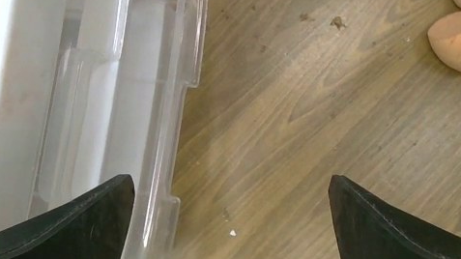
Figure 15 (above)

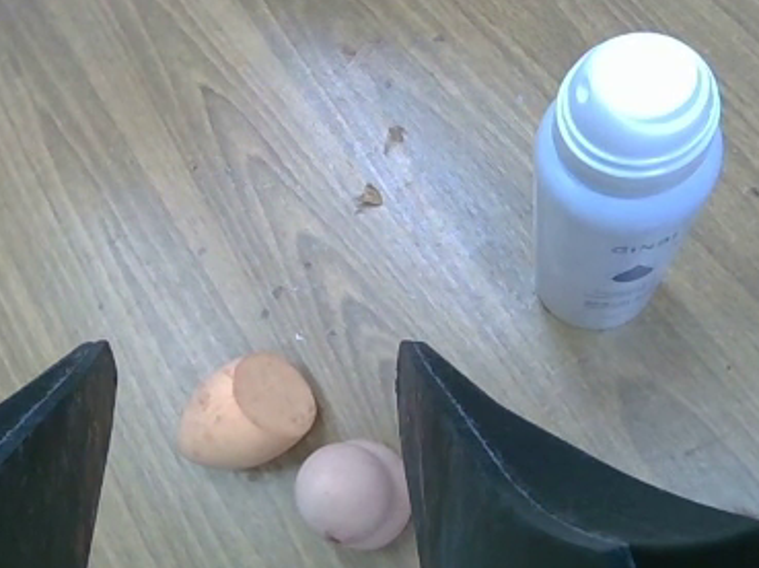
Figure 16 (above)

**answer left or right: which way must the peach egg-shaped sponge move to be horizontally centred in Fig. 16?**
right

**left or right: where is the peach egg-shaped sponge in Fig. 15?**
right

